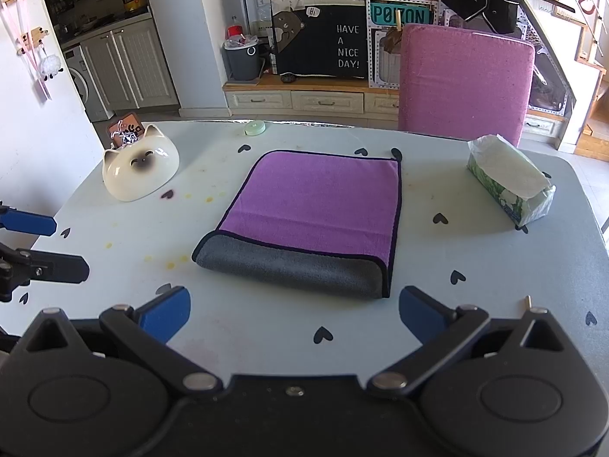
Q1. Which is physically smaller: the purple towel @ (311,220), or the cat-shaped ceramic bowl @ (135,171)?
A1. The cat-shaped ceramic bowl

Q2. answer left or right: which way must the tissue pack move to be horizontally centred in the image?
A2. Left

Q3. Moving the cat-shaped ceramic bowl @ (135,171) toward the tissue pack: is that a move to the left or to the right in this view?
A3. Right

